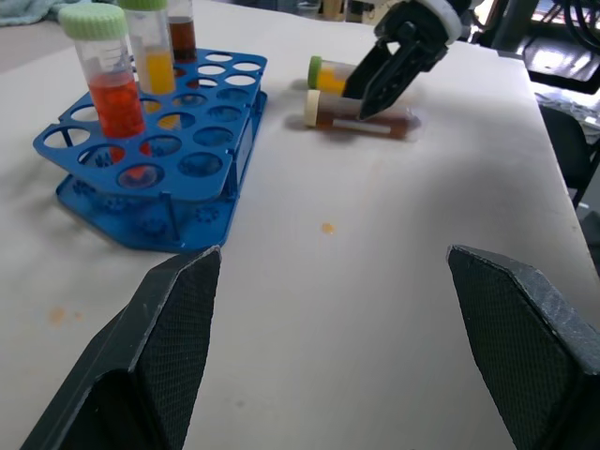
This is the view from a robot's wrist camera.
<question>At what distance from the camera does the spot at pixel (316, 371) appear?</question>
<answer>Approx. 7.0 inches</answer>
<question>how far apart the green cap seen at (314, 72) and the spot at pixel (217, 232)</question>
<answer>Approx. 10.5 inches</answer>
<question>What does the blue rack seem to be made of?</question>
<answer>Plastic</answer>
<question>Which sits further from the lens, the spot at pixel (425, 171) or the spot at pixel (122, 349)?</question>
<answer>The spot at pixel (425, 171)</answer>
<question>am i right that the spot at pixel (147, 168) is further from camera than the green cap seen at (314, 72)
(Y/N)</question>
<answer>N</answer>
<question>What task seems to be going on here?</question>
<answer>Putting tubes into a rack</answer>
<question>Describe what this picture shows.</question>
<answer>A gripper's two dark jaws are over a white table with a blue rack holding capped tubes of coloured liquid, while another gripper reaches toward two tubes lying on the table.</answer>
